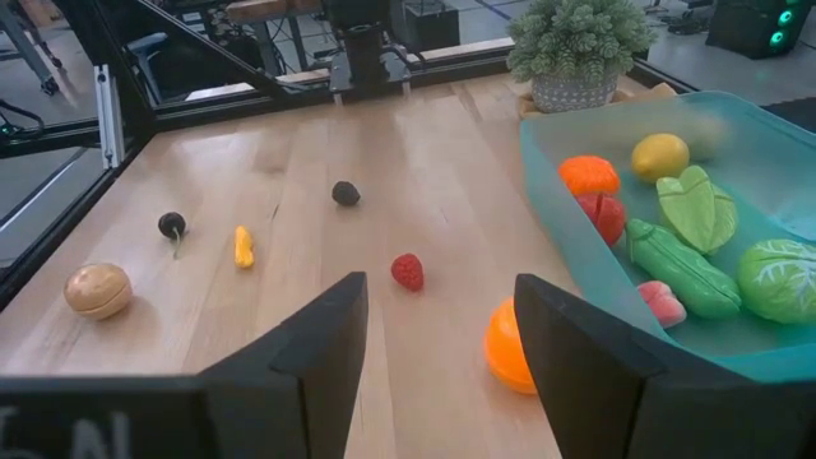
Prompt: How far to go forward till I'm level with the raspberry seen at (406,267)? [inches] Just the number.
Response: 7

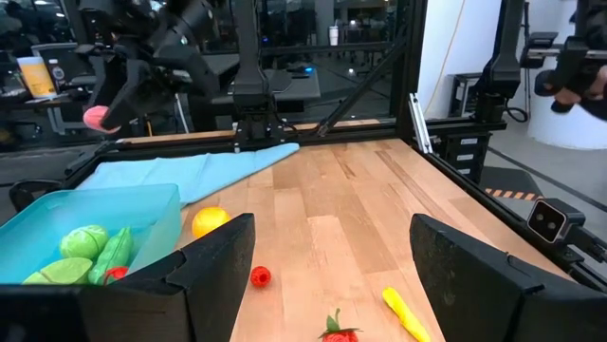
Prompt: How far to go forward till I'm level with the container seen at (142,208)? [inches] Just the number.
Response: 12

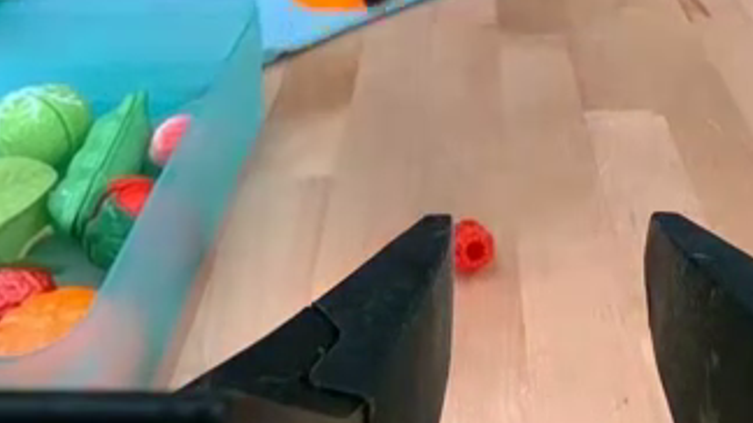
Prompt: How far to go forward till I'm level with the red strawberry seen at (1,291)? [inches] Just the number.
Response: 6

